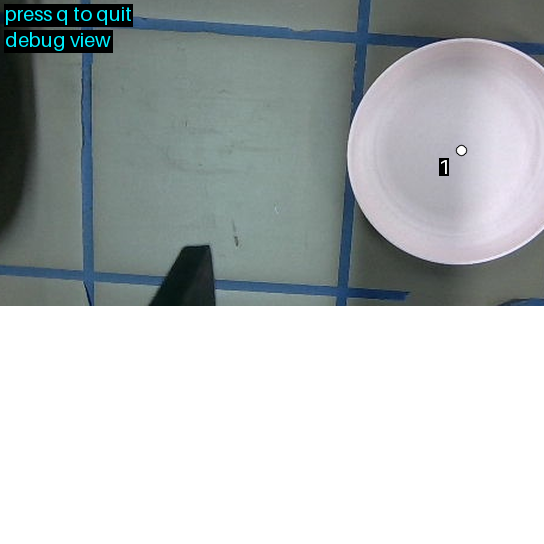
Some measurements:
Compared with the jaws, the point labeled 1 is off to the right.
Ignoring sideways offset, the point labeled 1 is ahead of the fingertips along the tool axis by 0.335 metres.
